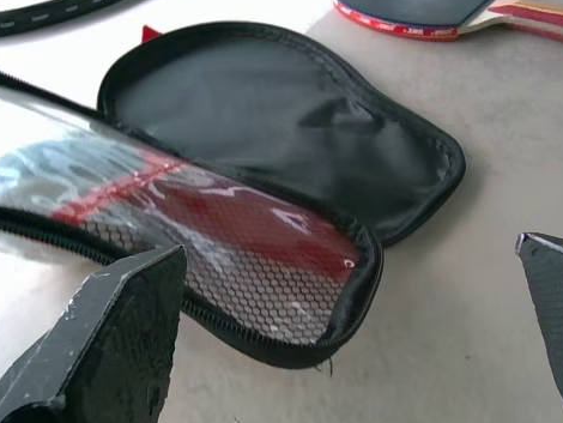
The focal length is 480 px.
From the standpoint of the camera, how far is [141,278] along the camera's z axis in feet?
0.258

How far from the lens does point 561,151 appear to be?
0.889 ft

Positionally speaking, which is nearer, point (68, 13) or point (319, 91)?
point (319, 91)

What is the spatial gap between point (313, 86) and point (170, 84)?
0.336ft

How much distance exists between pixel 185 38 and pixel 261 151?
0.514 feet

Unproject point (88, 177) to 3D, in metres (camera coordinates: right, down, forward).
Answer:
(-0.080, -0.014, 0.202)

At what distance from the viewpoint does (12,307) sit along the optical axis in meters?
0.223

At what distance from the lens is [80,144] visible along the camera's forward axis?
8.68 inches

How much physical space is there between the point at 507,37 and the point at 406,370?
0.295 meters

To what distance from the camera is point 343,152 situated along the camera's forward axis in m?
0.276

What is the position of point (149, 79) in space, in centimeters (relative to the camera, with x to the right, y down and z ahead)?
(-9.5, -9.5, 35.2)

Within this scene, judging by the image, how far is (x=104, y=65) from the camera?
37.6cm

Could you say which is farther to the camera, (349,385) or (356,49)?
(356,49)

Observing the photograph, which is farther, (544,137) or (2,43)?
(2,43)

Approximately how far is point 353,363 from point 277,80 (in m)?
0.208

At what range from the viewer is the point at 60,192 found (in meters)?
0.192

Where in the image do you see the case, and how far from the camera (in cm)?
(286, 113), 30.5 cm

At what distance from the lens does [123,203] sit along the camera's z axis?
19.5cm
